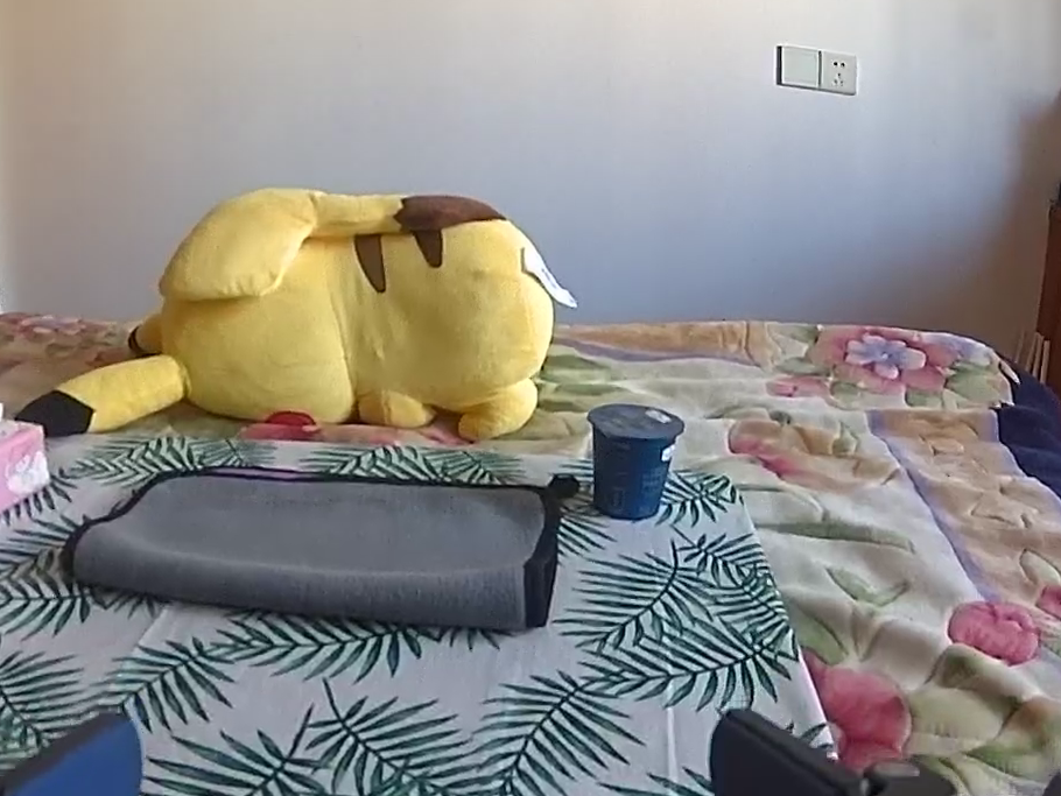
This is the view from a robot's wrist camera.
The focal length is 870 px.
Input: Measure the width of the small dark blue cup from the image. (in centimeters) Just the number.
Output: 5.3
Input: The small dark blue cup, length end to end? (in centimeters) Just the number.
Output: 8.2
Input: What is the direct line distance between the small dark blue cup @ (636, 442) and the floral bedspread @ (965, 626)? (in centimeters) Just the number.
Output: 26.3
